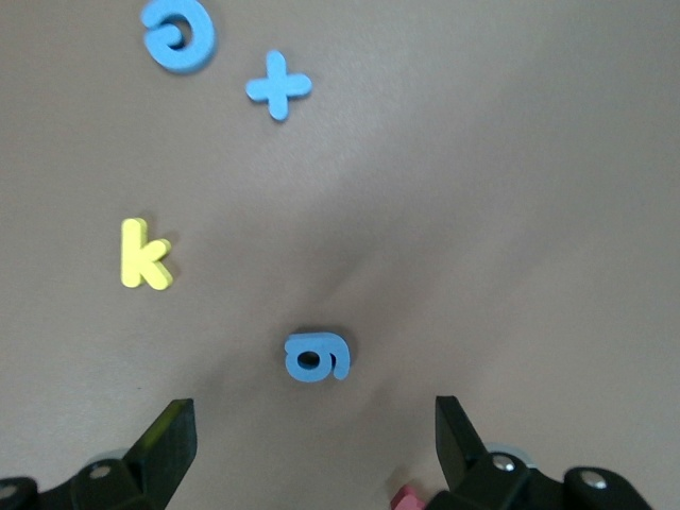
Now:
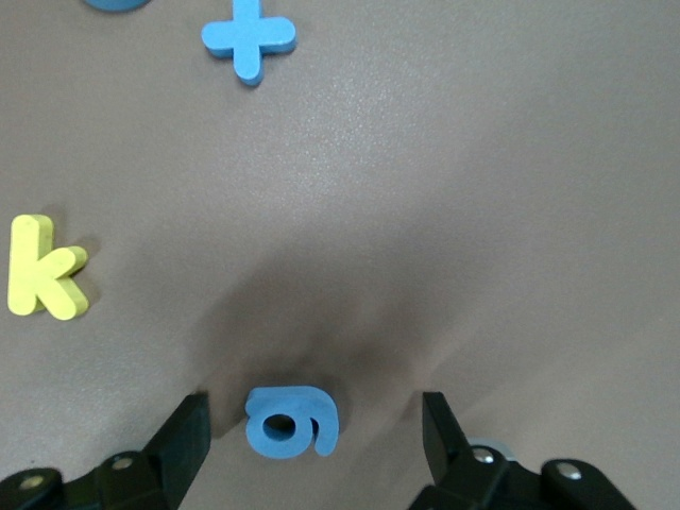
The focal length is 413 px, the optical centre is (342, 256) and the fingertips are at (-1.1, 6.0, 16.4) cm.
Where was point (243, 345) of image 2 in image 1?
[281, 305]
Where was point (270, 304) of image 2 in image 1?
[299, 275]
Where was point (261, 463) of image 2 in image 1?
[297, 386]
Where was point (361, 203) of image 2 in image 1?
[361, 202]
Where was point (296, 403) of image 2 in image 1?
[319, 344]
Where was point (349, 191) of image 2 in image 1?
[352, 194]
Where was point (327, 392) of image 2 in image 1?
[341, 336]
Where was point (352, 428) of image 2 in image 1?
[359, 361]
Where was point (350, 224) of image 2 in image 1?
[353, 217]
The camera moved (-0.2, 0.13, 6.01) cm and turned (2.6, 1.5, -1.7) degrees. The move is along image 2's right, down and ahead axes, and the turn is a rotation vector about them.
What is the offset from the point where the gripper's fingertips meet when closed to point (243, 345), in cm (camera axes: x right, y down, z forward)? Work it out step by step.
Same point in image 1: (281, 305)
Lens distortion: small
Corrected for the turn = (281, 305) rotated by (-2.6, -1.5, 1.7) degrees = (268, 322)
Disparity in x = 268 - 243 = 25 px
Pixels from centre = 268 - 342 = -74 px
Depth = (focal length * move right - pixels from centre * move ahead) / disparity = (413 * (-0.2) - (-74) * 6.01) / 25 = (-82.6 - (-444.74)) / 25 = 362.14 / 25 = 14.5 cm
Right of the camera = (x - centre x) * depth / focal length = (243 - 342) * 14.5 / 413 = -3.5 cm
Down from the camera = (y - centre y) * depth / focal length = (345 - 256) * 14.5 / 413 = 3.1 cm
From the fingertips = (right, down, depth) - fingertips = (-3.5, 3.1, 14.5) - (-1.1, 6.0, 16.4) = (-2.4, -2.9, -1.9) cm
Between the fingers? no
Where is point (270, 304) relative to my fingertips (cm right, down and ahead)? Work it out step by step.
Same point in image 1: (299, 275)
Lens distortion: small
Corrected for the turn = (299, 275) rotated by (-2.6, -1.5, 1.7) degrees = (287, 292)
Disparity in x = 287 - 270 = 17 px
Pixels from centre = 287 - 342 = -55 px
Depth = (focal length * move right - pixels from centre * move ahead) / disparity = (413 * (-0.2) - (-55) * 6.01) / 17 = (-82.6 - (-330.55)) / 17 = 247.95 / 17 = 14.6 cm
Right of the camera = (x - centre x) * depth / focal length = (270 - 342) * 14.6 / 413 = -2.5 cm
Down from the camera = (y - centre y) * depth / focal length = (304 - 256) * 14.6 / 413 = 1.7 cm
From the fingertips = (right, down, depth) - fingertips = (-2.5, 1.7, 14.6) - (-1.1, 6.0, 16.4) = (-1.4, -4.3, -1.8) cm
Between the fingers? no
